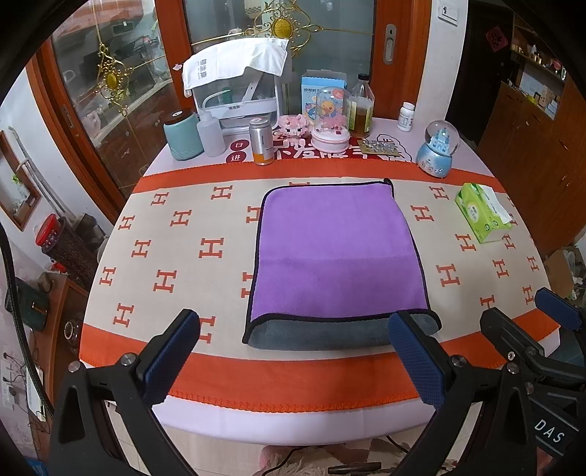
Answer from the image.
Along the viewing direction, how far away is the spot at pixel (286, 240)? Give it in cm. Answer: I'd estimate 39.5 centimeters.
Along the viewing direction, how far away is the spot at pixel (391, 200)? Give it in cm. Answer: I'd estimate 43.5 centimeters.
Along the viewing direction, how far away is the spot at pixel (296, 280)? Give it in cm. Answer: I'd estimate 35.5 centimeters.
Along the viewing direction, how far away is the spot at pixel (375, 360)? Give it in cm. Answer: I'd estimate 28.2 centimeters.
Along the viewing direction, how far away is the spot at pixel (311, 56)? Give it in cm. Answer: I'd estimate 55.1 centimeters.
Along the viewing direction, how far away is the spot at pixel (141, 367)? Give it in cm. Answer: I'd estimate 6.1 centimeters.
